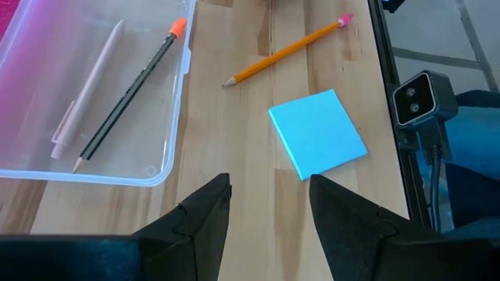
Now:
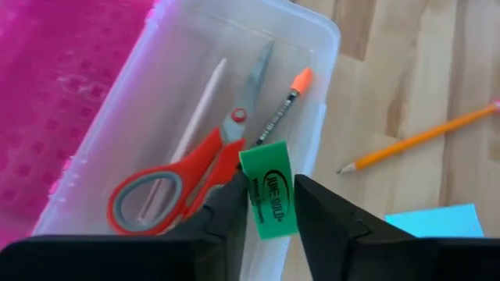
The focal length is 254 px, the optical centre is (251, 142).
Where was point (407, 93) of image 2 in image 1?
[271, 23]
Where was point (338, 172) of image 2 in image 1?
[223, 86]
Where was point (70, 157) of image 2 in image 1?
out of view
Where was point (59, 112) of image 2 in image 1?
out of view
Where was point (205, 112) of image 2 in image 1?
[104, 62]
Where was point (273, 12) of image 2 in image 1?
out of view
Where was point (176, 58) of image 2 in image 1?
[70, 27]
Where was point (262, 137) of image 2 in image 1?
[154, 70]
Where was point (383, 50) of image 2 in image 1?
out of view
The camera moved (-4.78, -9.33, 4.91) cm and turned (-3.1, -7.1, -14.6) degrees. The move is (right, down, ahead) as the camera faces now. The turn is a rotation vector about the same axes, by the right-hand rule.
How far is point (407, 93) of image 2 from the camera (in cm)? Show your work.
Match in image 1: (271, 23)
Lens distortion: small
Corrected for the turn = (271, 23) rotated by (3.1, 7.1, 14.6) degrees = (337, 16)
Disparity in y = 16 − 93 = -77 px
Pixels from centre = 16 − 142 = -126 px
Depth = (focal length × move down − pixels from centre × move ahead) ÷ disparity = (254 × (-9.33) − (-126) × 4.91) ÷ (-77) = (-2369.82 − (-618.66)) ÷ (-77) = -1751.16 ÷ (-77) = 22.7 cm
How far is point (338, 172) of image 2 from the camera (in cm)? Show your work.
Match in image 1: (223, 86)
Lens distortion: small
Corrected for the turn = (223, 86) rotated by (3.1, 7.1, 14.6) degrees = (271, 70)
Disparity in y = 70 − 172 = -102 px
Pixels from centre = 70 − 142 = -72 px
Depth = (focal length × move down − pixels from centre × move ahead) ÷ disparity = (254 × (-9.33) − (-72) × 4.91) ÷ (-102) = (-2369.82 − (-353.52)) ÷ (-102) = -2016.3 ÷ (-102) = 19.8 cm
